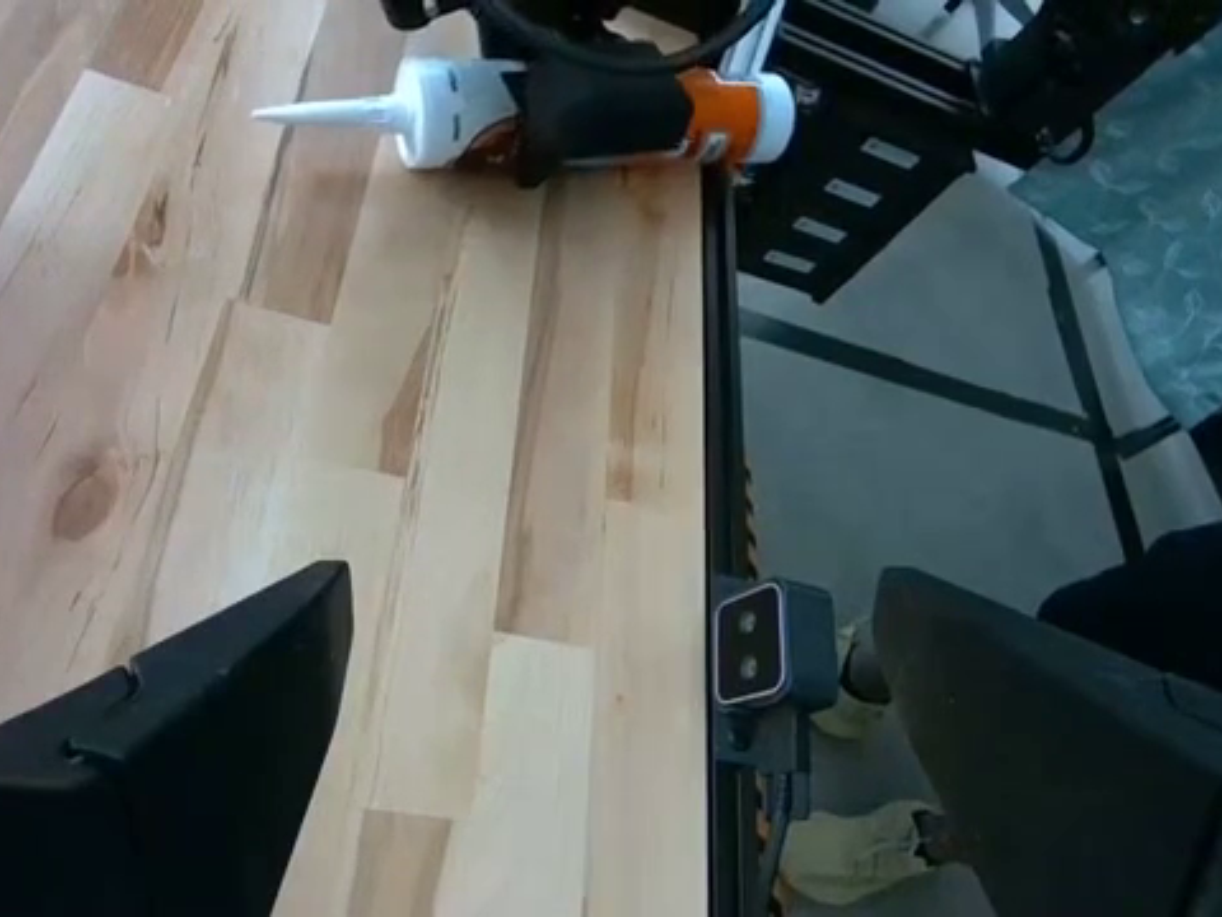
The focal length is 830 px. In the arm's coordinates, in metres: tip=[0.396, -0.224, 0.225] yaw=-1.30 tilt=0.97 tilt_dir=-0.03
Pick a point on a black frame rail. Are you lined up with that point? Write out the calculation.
Black frame rail: pixel (721, 383)
Going straight down, the gripper lands at: (347, 835)
Offset right in the picture ≈ 0.162 m
Offset up in the picture ≈ 0.223 m
Picture right, in the arm's axes = (cos(yaw), sin(yaw)) = (cos(-1.30), sin(-1.30)) = (0.267, -0.964)
Picture up, in the arm's axes = (-sin(yaw), cos(yaw)) = (0.964, 0.267)
Move = offset right · picture right + offset up · picture up = 0.162 · (0.267, -0.964) + 0.223 · (0.964, 0.267) = (0.258, -0.097) m
Goal = tip + move = (0.396, -0.224) + (0.258, -0.097) = (0.654, -0.321) m
Length of the move = √(0.258² + (-0.097)²) = 0.276 m
Lined up (within 0.02 m)? 0.276 ≥ 0.02, so no
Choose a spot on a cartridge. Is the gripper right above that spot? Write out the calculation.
Cartridge: pixel (456, 110)
Going straight down, the gripper lands at: (347, 835)
Offset right in the picture ≈ -0.001 m
Offset up in the picture ≈ 0.298 m
Picture right, in the arm's axes = (cos(yaw), sin(yaw)) = (cos(-1.30), sin(-1.30)) = (0.267, -0.964)
Picture up, in the arm's axes = (-sin(yaw), cos(yaw)) = (0.964, 0.267)
Move = offset right · picture right + offset up · picture up = -0.001 · (0.267, -0.964) + 0.298 · (0.964, 0.267) = (0.287, 0.081) m
Goal = tip + move = (0.396, -0.224) + (0.287, 0.081) = (0.683, -0.143) m
Length of the move = √(0.287² + 0.081²) = 0.298 m
Lined up (within 0.02 m)? 0.298 ≥ 0.02, so no
